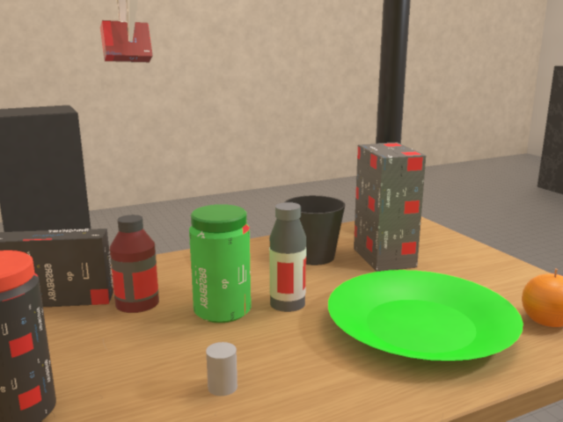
Q: Estimate how far the box located at (x=121, y=44) lies from the cup located at (x=320, y=226) in the physical scene.
A. 0.93 m
B. 0.54 m
C. 1.60 m
A: B
Q: Is the camera more than 0.4 m away from the cup located at (x=320, y=226)?
A. Yes
B. No
A: A
Q: I'd like to know which is nearer the camera: the spot at pixel (x=313, y=265) or the bottle located at (x=134, y=266).
A. the bottle located at (x=134, y=266)
B. the spot at pixel (x=313, y=265)
A: A
Q: Checking: how far is the box located at (x=121, y=44) from my camera right now?
A. 0.43 m
B. 0.27 m
C. 1.05 m
D. 0.67 m
A: C
Q: Can you tell how far the spot at pixel (x=5, y=201) is from the camera?
A. 0.96 m
B. 0.44 m
C. 2.10 m
D. 4.63 m
A: C
Q: Please tell me whether the spot at pixel (x=514, y=338) or the spot at pixel (x=120, y=289) is farther from the camera.
A. the spot at pixel (x=514, y=338)
B. the spot at pixel (x=120, y=289)
A: B
Q: How much distance separates the camera from the spot at pixel (x=427, y=331)?
A. 0.65 m
B. 2.36 m
C. 1.23 m
A: A
